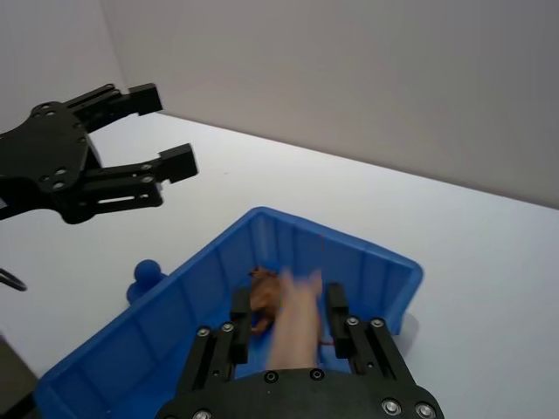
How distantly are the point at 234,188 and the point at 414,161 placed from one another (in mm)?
280

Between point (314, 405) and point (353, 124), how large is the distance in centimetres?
50.6

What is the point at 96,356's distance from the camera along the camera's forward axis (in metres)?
0.245

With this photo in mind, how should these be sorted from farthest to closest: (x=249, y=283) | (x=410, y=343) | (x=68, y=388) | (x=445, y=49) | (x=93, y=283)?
1. (x=445, y=49)
2. (x=93, y=283)
3. (x=249, y=283)
4. (x=410, y=343)
5. (x=68, y=388)

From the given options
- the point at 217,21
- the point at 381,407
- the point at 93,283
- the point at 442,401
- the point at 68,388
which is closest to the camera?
the point at 381,407

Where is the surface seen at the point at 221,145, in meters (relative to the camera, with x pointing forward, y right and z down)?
(0.658, -0.108, -0.124)

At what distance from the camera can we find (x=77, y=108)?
220 millimetres

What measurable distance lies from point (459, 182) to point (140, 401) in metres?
0.482

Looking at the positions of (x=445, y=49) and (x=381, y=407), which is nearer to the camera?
(x=381, y=407)

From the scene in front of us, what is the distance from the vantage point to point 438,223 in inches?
17.03

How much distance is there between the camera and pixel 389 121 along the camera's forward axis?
0.516m

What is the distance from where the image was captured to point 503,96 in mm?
416

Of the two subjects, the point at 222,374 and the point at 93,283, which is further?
the point at 93,283

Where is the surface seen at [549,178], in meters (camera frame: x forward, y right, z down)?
(0.431, 0.344, -0.040)

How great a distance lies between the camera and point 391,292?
0.306 meters

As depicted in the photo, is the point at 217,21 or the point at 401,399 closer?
the point at 401,399

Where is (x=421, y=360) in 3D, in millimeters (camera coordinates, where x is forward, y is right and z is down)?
(291, 122, 128)

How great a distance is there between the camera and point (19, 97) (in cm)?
70.2

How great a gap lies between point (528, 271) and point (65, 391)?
0.433 m

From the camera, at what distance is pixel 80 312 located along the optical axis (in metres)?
0.363

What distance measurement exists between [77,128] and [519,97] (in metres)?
0.464

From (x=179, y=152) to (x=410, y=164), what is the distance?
0.431 m

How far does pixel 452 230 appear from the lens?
16.59 inches
